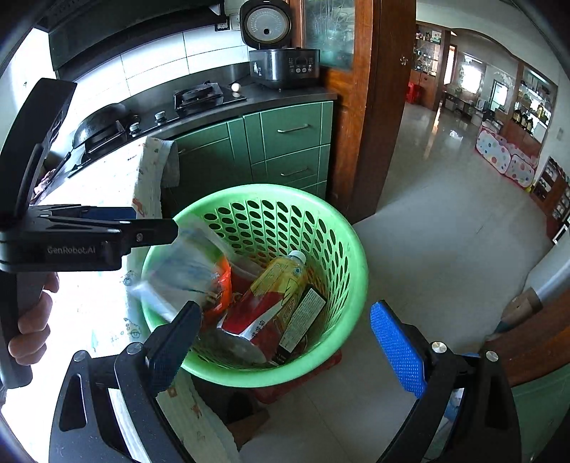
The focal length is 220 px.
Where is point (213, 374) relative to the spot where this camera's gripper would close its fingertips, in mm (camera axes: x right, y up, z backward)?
(-65, -82, -35)

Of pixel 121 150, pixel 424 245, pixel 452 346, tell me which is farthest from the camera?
pixel 424 245

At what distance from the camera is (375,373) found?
773 mm

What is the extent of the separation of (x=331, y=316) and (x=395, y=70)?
3.082ft

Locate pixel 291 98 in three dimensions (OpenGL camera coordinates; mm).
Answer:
(29, 532, -686)

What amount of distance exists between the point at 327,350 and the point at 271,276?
0.135m

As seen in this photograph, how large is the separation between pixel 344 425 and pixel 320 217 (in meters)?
0.881

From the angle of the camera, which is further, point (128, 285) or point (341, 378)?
point (341, 378)

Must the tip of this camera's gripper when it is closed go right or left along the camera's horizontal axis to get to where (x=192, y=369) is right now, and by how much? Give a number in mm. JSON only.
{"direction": "left", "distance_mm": 85}

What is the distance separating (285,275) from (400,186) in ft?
5.367

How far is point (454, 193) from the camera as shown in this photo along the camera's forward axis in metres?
1.517

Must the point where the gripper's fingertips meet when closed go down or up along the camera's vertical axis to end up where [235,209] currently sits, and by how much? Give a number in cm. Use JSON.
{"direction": "up", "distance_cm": 8.8}

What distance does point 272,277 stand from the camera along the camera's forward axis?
0.937 feet

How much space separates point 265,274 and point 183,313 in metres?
0.200

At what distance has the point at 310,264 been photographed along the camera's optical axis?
36.7 cm

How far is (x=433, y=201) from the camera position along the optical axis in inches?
57.07

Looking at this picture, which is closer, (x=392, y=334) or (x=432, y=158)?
(x=392, y=334)

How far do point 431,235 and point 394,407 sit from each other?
107.8cm

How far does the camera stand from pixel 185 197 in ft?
2.538

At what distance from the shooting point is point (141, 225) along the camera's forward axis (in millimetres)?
122

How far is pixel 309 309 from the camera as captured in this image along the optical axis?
0.315 meters

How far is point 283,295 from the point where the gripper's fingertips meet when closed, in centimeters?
13.9

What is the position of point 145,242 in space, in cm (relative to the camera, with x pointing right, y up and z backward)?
(-9.4, 0.0, -12.8)

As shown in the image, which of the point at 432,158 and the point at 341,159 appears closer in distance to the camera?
the point at 341,159

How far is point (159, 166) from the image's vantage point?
51.8 centimetres

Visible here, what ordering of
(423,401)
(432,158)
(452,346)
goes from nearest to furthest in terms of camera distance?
1. (423,401)
2. (452,346)
3. (432,158)

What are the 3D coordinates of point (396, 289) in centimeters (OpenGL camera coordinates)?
(58.6, -24.6, -102.0)
